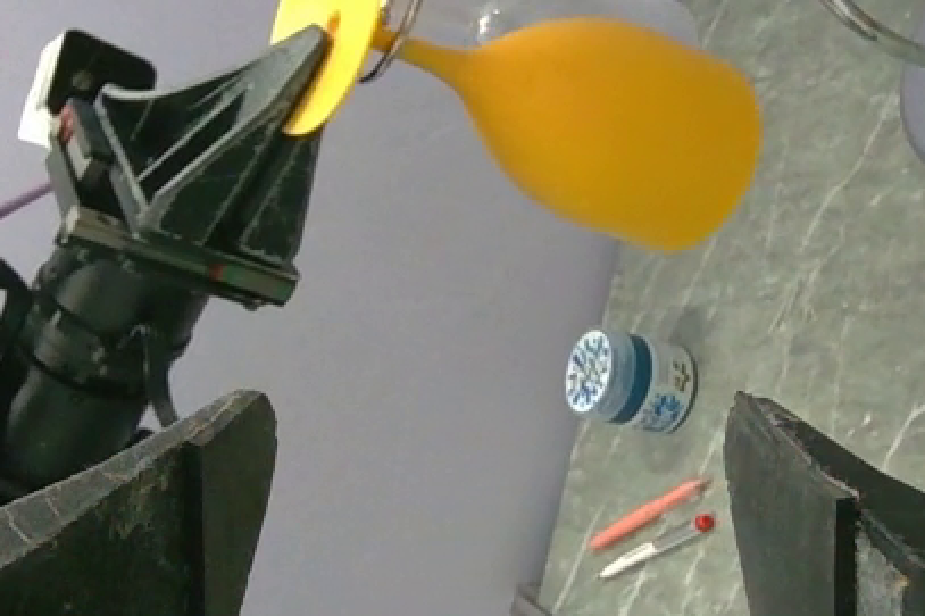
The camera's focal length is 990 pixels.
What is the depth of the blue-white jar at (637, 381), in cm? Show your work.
True size ~ 8.8 cm
Edges: (569, 368), (694, 393)
Apparent size = sqrt((694 - 569)**2 + (393 - 368)**2) = 127 px
Depth = focal length * true size / apparent size = 990 * 8.8 / 127 = 68.6 cm
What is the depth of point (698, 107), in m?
0.352
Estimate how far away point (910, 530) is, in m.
0.089
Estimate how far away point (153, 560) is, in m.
0.103
